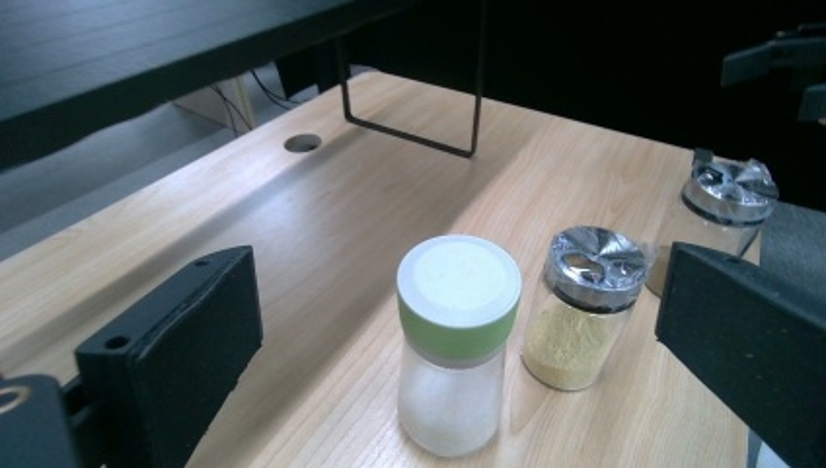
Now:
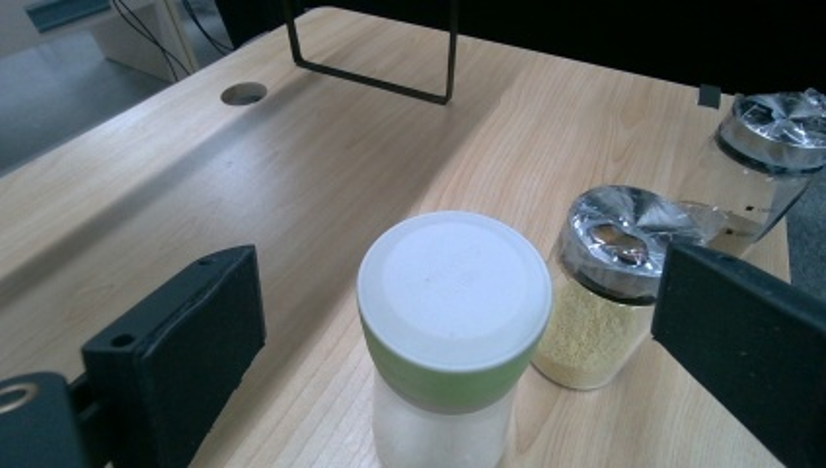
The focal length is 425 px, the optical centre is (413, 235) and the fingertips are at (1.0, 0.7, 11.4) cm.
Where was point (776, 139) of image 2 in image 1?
[722, 197]
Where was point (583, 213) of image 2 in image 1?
[559, 244]
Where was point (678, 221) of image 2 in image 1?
[630, 252]
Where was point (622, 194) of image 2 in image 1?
[590, 232]
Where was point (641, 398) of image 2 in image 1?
[615, 401]
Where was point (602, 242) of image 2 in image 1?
[572, 265]
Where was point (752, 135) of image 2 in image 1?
[705, 193]
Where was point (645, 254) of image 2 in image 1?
[602, 274]
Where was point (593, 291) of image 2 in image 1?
[566, 303]
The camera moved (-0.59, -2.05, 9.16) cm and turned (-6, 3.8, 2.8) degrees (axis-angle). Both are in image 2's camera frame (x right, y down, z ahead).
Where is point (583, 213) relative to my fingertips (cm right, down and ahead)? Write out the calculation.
Same point in image 1: (559, 244)
Lens distortion: small
Corrected for the turn = (559, 244) rotated by (6, -3.8, -2.8) degrees = (528, 193)
Parallax in x = 528 − 583 = -55 px
Pixels from centre = 528 − 413 = 115 px
Depth = (focal length × move right − pixels from centre × move ahead) ÷ parallax = (425 × (-0.59) − 115 × 9.16) ÷ (-55) = (-250.75 − 1053.4) ÷ (-55) = -1304.15 ÷ (-55) = 23.7 cm
Right of the camera = (x − centre x) × depth ÷ focal length = (583 − 413) × 23.7 ÷ 425 = 9.5 cm
Down from the camera = (y − centre y) × depth ÷ focal length = (213 − 235) × 23.7 ÷ 425 = -1.2 cm
From the fingertips = (right, down, depth) − fingertips = (9.5, -1.2, 23.7) − (1.0, 0.7, 11.4) = (8.5, -1.9, 12.3) cm
Between the fingers? no
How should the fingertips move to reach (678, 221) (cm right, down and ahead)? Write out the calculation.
Same point in image 1: (630, 252)
Lens distortion: small
Corrected for the turn = (630, 252) rotated by (6, -3.8, -2.8) degrees = (596, 198)
Parallax in x = 596 − 678 = -82 px
Pixels from centre = 596 − 413 = 183 px
Depth = (focal length × move right − pixels from centre × move ahead) ÷ parallax = (425 × (-0.59) − 183 × 9.16) ÷ (-82) = (-250.75 − 1676.28) ÷ (-82) = -1927.03 ÷ (-82) = 23.5 cm
Right of the camera = (x − centre x) × depth ÷ focal length = (678 − 413) × 23.5 ÷ 425 = 14.7 cm
Down from the camera = (y − centre y) × depth ÷ focal length = (221 − 235) × 23.5 ÷ 425 = -0.8 cm
From the fingertips = (right, down, depth) − fingertips = (14.7, -0.8, 23.5) − (1.0, 0.7, 11.4) = (13.7, -1.5, 12.1) cm
Between the fingers? no
